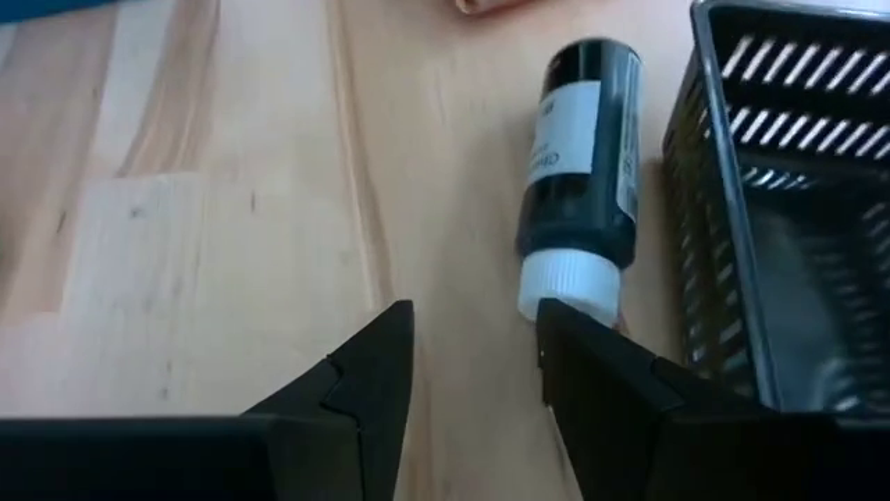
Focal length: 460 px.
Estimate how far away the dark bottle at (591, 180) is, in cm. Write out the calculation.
Physical span ≈ 3.1 cm
Opposite edges: (529, 177), (636, 183)
Span in pixels = √((636 - 529)² + (183 - 177)²) = 107 px
Depth = focal length · physical span / span in pixels = 460 · 3.1 / 107 = 13.3 cm
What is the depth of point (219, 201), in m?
0.160
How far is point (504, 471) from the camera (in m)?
0.125
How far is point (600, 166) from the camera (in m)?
0.130
